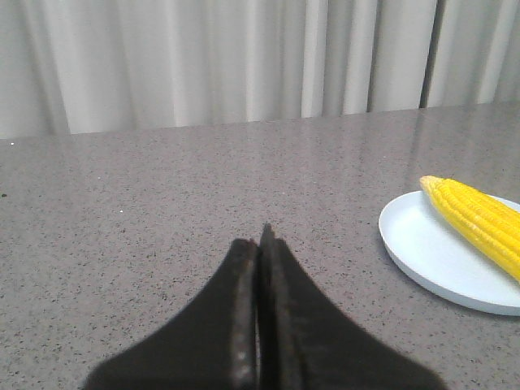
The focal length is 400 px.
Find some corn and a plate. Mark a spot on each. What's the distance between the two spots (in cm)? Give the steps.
Corn: pixel (486, 223), depth ~ 37.9 cm
Plate: pixel (425, 247), depth ~ 40.6 cm
Offset in the image plane ~ 5.4 cm
Depth offset = 40.6 - 37.9 = 2.7 cm
Straight-line distance = sqrt(offset in the image plane**2 + depth offset**2) = sqrt(5.4**2 + 2.7**2) = 6.0 cm
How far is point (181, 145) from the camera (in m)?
0.663
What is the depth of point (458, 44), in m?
0.779
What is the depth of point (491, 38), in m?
0.780
